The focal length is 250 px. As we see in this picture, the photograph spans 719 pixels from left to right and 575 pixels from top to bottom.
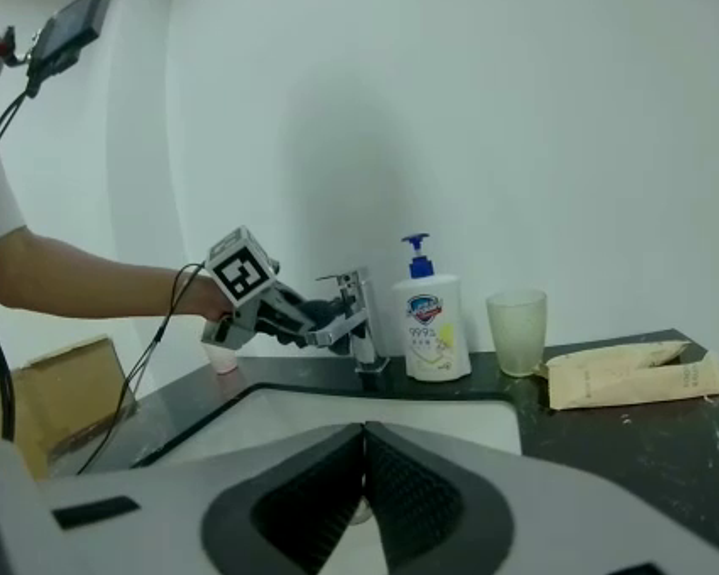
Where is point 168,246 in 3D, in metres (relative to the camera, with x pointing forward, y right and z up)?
(0.629, -0.547, 0.124)

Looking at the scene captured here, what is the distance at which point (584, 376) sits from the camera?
8.28 inches

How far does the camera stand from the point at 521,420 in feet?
0.726

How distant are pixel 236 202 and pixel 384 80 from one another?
1.362ft

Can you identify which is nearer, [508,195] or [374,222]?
[508,195]

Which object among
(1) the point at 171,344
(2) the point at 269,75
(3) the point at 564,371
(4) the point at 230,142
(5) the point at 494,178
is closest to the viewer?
(3) the point at 564,371

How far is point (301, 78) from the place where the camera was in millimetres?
441

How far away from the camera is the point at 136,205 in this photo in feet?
1.802

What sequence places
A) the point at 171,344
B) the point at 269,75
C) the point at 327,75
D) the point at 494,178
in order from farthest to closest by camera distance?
the point at 171,344
the point at 269,75
the point at 327,75
the point at 494,178

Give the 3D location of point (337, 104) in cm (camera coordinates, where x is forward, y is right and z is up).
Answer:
(42.6, -4.1, 34.8)

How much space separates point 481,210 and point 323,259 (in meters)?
0.299

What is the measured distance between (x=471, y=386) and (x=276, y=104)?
0.644m

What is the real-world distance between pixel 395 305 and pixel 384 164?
247 millimetres

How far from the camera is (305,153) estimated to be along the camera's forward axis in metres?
0.470

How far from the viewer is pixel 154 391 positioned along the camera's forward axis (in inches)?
19.99

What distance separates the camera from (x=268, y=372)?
50.7 cm

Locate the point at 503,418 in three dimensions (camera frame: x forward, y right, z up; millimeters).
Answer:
(249, 166, -150)

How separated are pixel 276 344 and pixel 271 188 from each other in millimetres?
359

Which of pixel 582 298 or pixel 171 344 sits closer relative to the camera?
pixel 582 298

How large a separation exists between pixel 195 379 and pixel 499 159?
0.781m

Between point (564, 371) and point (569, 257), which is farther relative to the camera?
point (569, 257)

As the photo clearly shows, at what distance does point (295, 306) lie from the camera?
1.271 ft

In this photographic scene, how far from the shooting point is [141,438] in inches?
12.10
